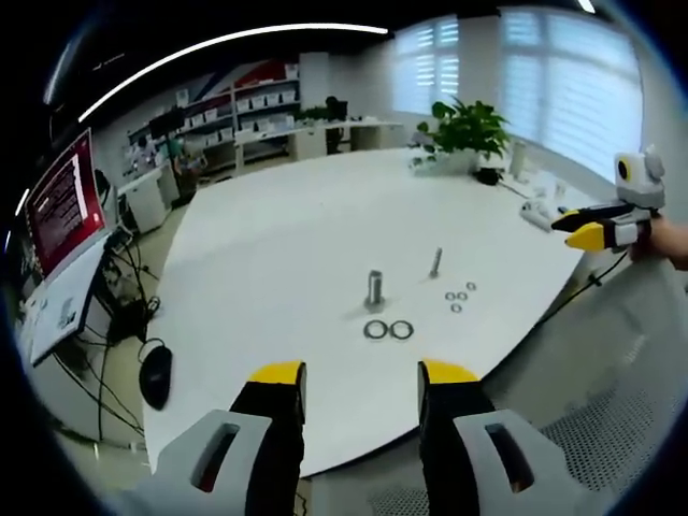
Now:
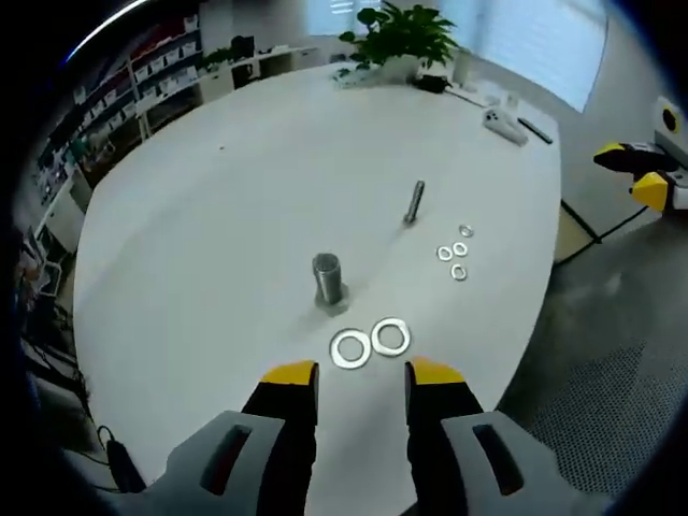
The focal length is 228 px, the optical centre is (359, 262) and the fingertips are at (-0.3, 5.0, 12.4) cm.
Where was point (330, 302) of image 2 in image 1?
[372, 302]
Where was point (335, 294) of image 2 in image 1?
[376, 297]
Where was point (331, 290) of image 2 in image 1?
[375, 294]
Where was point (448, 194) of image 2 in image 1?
[468, 262]
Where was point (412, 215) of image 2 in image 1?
[434, 270]
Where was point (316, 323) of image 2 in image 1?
[359, 315]
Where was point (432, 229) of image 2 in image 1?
[447, 281]
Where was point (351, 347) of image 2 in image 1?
[377, 330]
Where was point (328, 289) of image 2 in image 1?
[374, 292]
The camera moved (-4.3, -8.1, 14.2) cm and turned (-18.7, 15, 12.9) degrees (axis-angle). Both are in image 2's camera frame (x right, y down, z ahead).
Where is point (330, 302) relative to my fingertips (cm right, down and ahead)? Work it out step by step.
In image 1: (372, 302)
Lens distortion: small
Corrected for the turn = (372, 302) rotated by (18.7, -15, -12.9) degrees = (312, 230)
Parallax in y = 230 - 302 = -72 px
Pixels from centre = 230 - 262 = -32 px
Depth = (focal length · move down - pixels from centre · move ahead) / parallax = (228 · (-8.1) - (-32) · 14.2) / (-72) = (-1846.8 - (-454.4)) / (-72) = -1392.4 / (-72) = 19.3 cm
Right of the camera = (x - centre x) · depth / focal length = (330 - 359) · 19.3 / 228 = -2.5 cm
Down from the camera = (y - centre y) · depth / focal length = (302 - 262) · 19.3 / 228 = 3.4 cm
From the fingertips = (right, down, depth) - fingertips = (-2.5, 3.4, 19.3) - (-0.3, 5.0, 12.4) = (-2.2, -1.6, 6.9) cm
Is that point where the fingertips would close? no
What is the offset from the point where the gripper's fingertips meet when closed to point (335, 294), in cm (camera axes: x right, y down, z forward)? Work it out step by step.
In image 1: (376, 297)
Lens distortion: small
Corrected for the turn = (376, 297) rotated by (18.7, -15, -12.9) degrees = (315, 224)
Parallax in y = 224 - 294 = -70 px
Pixels from centre = 224 - 262 = -38 px
Depth = (focal length · move down - pixels from centre · move ahead) / parallax = (228 · (-8.1) - (-38) · 14.2) / (-70) = (-1846.8 - (-539.6)) / (-70) = -1307.2 / (-70) = 18.7 cm
Right of the camera = (x - centre x) · depth / focal length = (335 - 359) · 18.7 / 228 = -2.0 cm
Down from the camera = (y - centre y) · depth / focal length = (294 - 262) · 18.7 / 228 = 2.6 cm
From the fingertips = (right, down, depth) - fingertips = (-2.0, 2.6, 18.7) - (-0.3, 5.0, 12.4) = (-1.7, -2.4, 6.3) cm
Is that point where the fingertips would close? no
